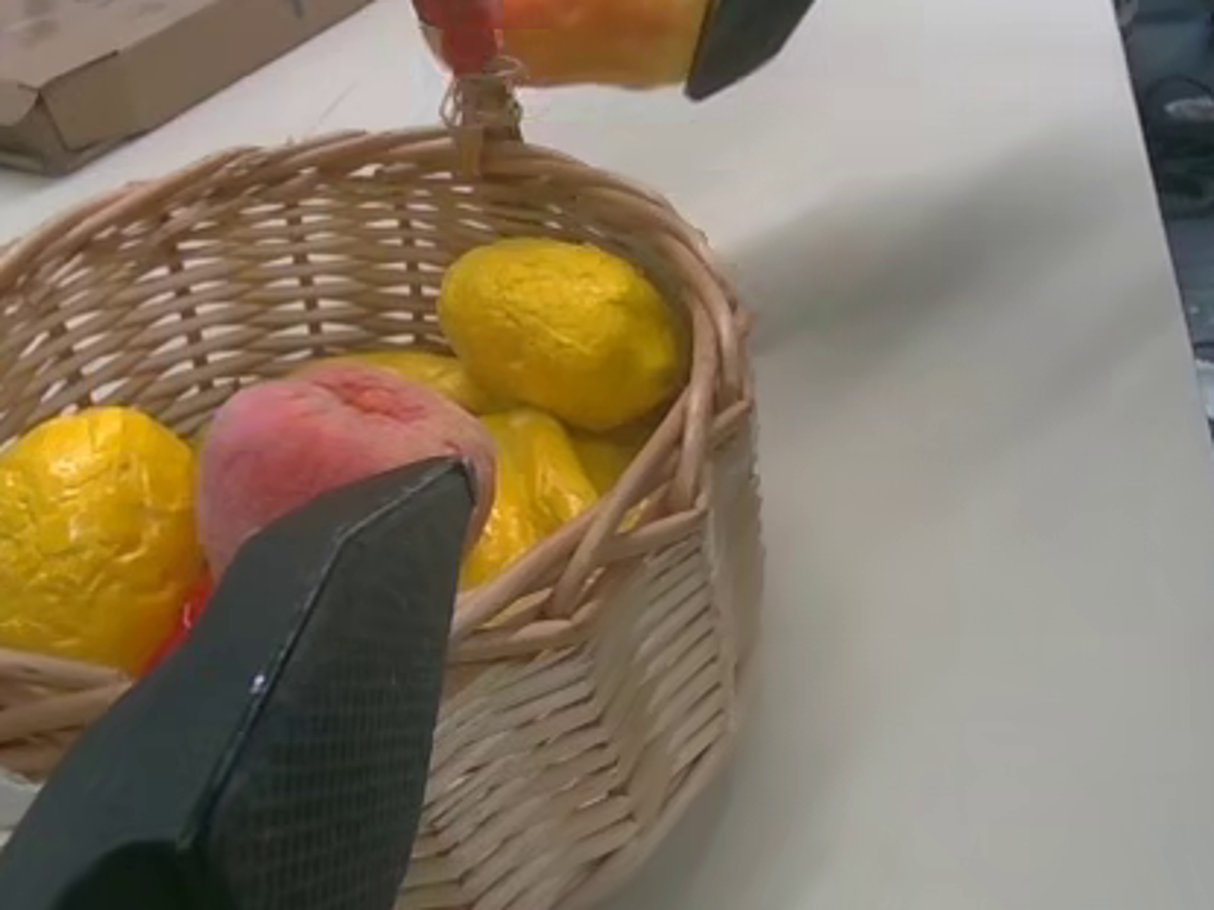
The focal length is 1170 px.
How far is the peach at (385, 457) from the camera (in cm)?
22.4
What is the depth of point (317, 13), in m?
0.692
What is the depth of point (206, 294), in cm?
32.5
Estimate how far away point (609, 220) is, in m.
0.303
